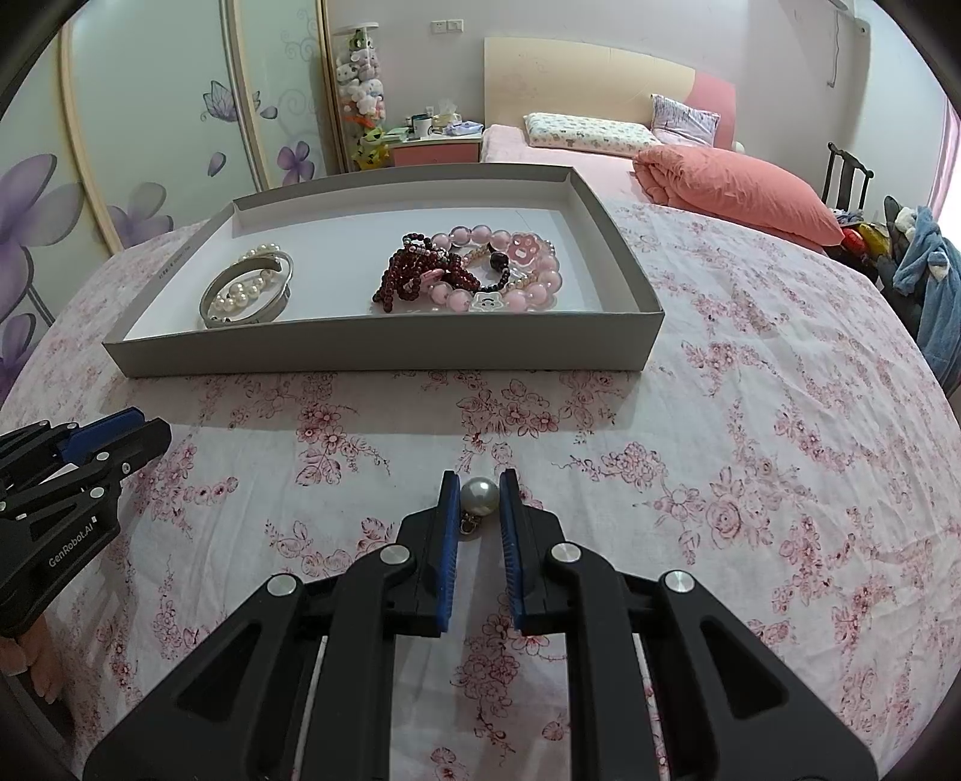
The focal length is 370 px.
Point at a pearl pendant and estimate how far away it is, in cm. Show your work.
Location: (478, 494)
Edges: (480, 477), (480, 516)
Size in pixels = 516 − 477 = 39 px
Actual size ≈ 1.3 cm
Distance from the camera = focal length × actual size ÷ size in pixels = 370 × 1.3 ÷ 39 = 12.3 cm
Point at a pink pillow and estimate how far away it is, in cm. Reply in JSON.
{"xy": [739, 188], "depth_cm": 76.7}
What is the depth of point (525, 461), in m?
0.136
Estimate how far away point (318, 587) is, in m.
0.067
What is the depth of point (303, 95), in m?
1.258
